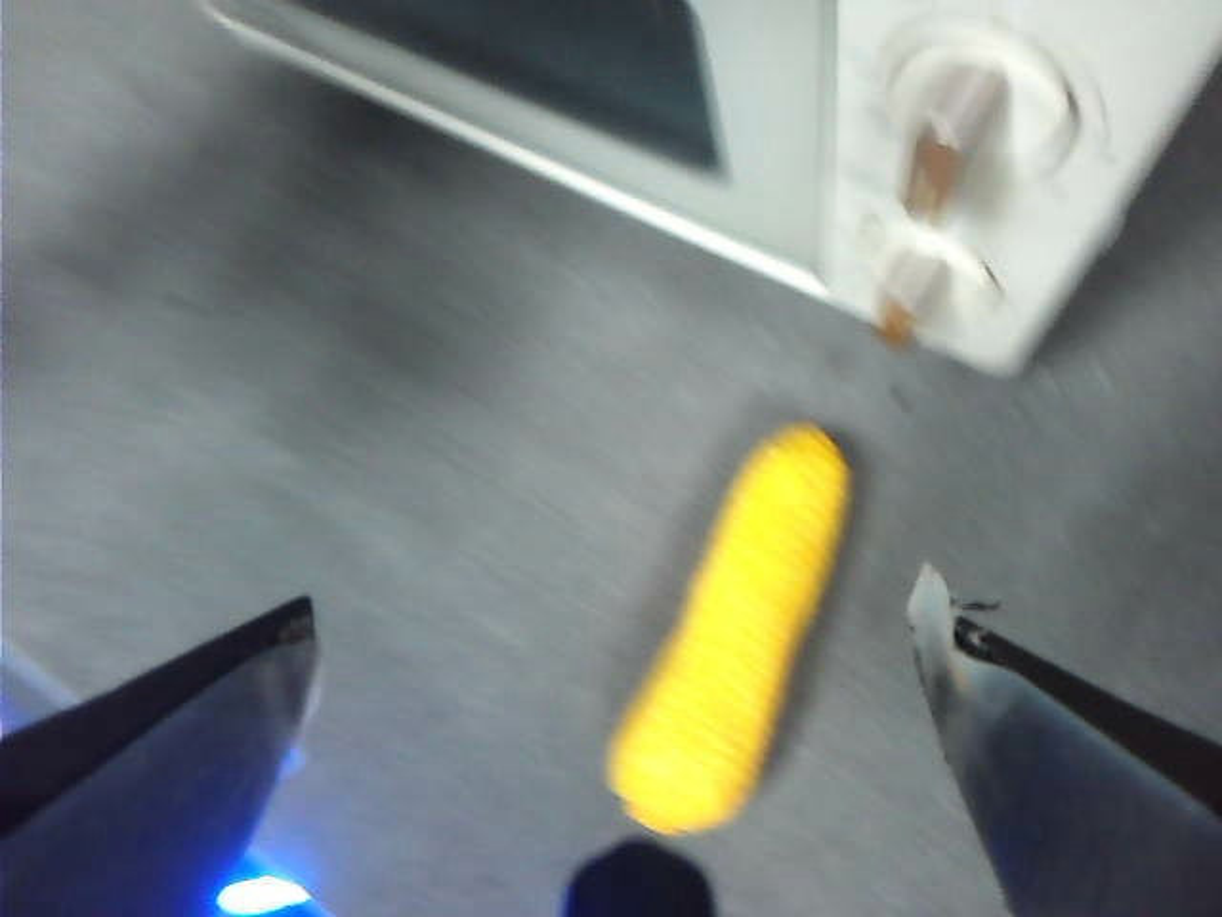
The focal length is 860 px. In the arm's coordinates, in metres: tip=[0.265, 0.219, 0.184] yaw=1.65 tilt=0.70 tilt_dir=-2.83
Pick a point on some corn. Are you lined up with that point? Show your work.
Corn: at (736, 633)
Where the gripper would land if it went straight down: (707, 677)
Gap right in the image ≈ 0.010 m
Gap up in the image ≈ 0.014 m
Image right, in the arm's axes = (cos(yaw), sin(yaw)) = (cos(1.65), sin(1.65)) = (-0.079, 0.997)
Image up, in the arm's axes = (-sin(yaw), cos(yaw)) = (-0.997, -0.079)
Move = gap right × image right + gap up × image up = 0.010 × (-0.079, 0.997) + 0.014 × (-0.997, -0.079) = (-0.015, 0.009) m
Goal = tip + move = (0.265, 0.219) + (-0.015, 0.009) = (0.250, 0.228) m
Length of the move = √((-0.015)² + 0.009²) = 0.017 m
Lined up (within 0.02 m)? 0.017 < 0.02, so yes
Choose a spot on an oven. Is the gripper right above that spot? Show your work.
Oven: at (917, 115)
Where the gripper would land if it went straight down: (707, 677)
Gap right in the image ≈ 0.051 m
Gap up in the image ≈ 0.092 m
Image right, in the arm's axes = (cos(yaw), sin(yaw)) = (cos(1.65), sin(1.65)) = (-0.079, 0.997)
Image up, in the arm's axes = (-sin(yaw), cos(yaw)) = (-0.997, -0.079)
Move = gap right × image right + gap up × image up = 0.051 × (-0.079, 0.997) + 0.092 × (-0.997, -0.079) = (-0.096, 0.044) m
Goal = tip + move = (0.265, 0.219) + (-0.096, 0.044) = (0.169, 0.263) m
Length of the move = √((-0.096)² + 0.044²) = 0.106 m
Lined up (within 0.02 m)? 0.106 ≥ 0.02, so no
